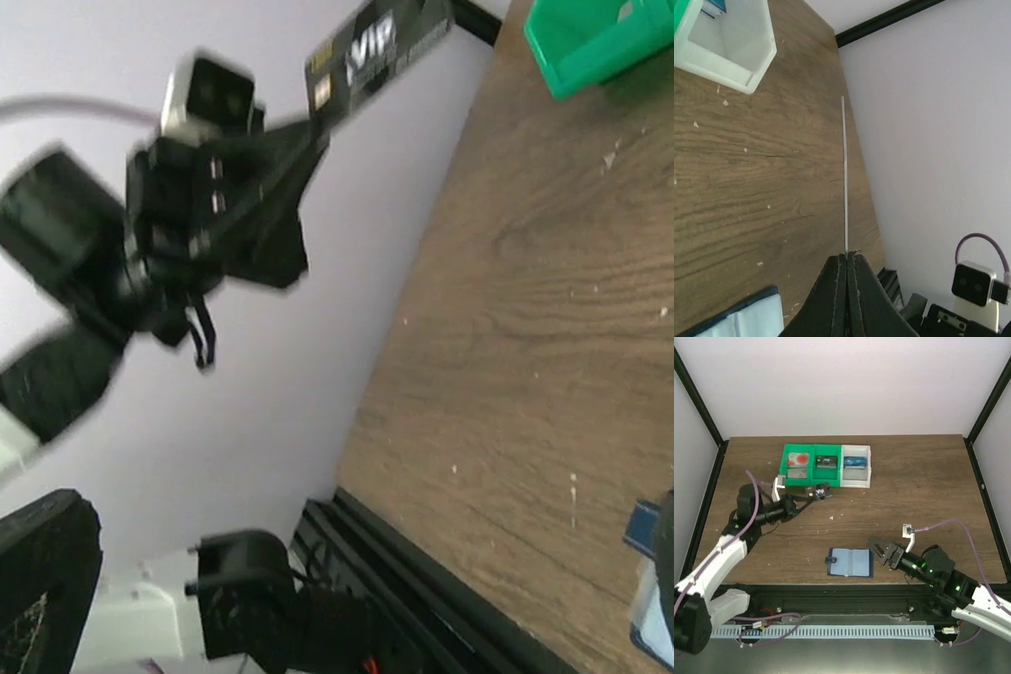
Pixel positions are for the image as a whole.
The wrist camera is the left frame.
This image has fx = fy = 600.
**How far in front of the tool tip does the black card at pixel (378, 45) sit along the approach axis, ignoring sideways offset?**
~0.207 m

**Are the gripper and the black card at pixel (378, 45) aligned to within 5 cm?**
no

